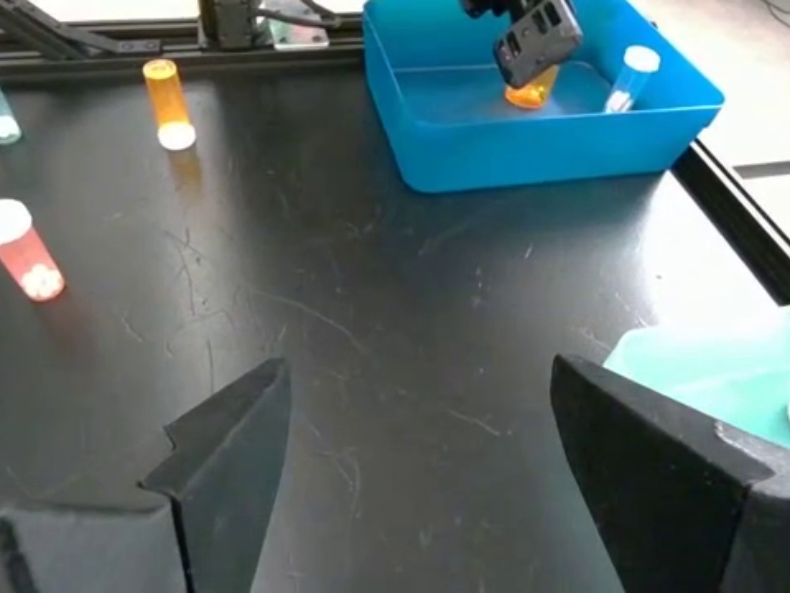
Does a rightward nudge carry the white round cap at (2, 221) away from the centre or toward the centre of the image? toward the centre
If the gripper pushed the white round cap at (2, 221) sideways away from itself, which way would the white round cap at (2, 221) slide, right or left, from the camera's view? left
